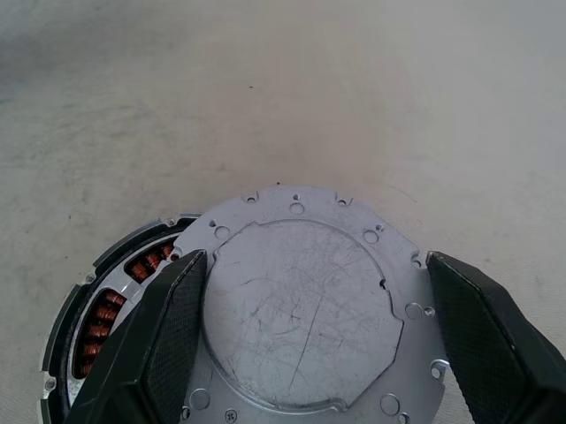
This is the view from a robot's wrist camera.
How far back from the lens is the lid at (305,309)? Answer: It's about 91 millimetres away.
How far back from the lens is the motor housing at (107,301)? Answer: It's about 120 millimetres away.
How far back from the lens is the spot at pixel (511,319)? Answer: It's about 68 millimetres away.
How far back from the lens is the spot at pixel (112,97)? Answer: It's about 205 millimetres away.
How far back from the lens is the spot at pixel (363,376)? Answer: It's about 83 millimetres away.
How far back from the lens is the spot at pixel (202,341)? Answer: It's about 89 millimetres away.
